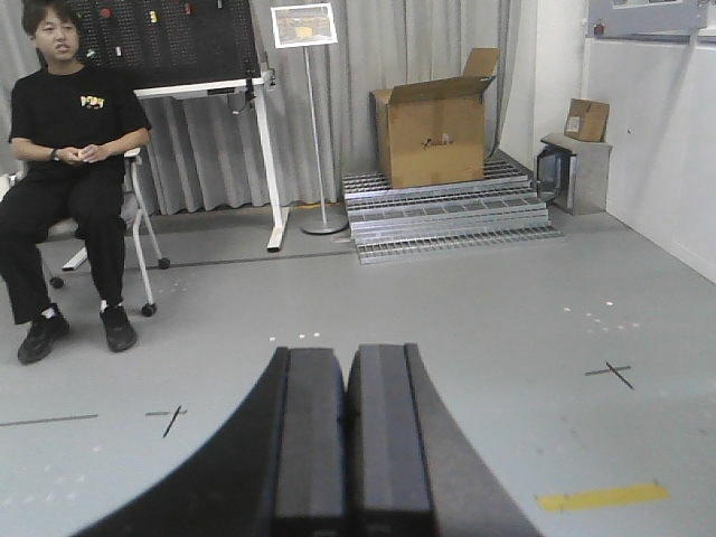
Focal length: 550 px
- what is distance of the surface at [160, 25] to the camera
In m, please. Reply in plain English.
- The distance from the camera to the surface at [160, 25] comes out to 2.47 metres.
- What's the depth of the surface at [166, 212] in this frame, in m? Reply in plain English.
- Looking through the camera, the surface at [166, 212] is about 3.49 metres away.
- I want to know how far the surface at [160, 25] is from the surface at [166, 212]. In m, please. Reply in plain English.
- The surface at [160, 25] and the surface at [166, 212] are 1.32 metres apart.
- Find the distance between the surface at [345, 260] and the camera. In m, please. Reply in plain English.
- From the lens, the surface at [345, 260] is about 2.63 metres away.
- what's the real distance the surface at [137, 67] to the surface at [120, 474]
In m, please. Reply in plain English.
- The distance of the surface at [137, 67] from the surface at [120, 474] is about 1.82 metres.
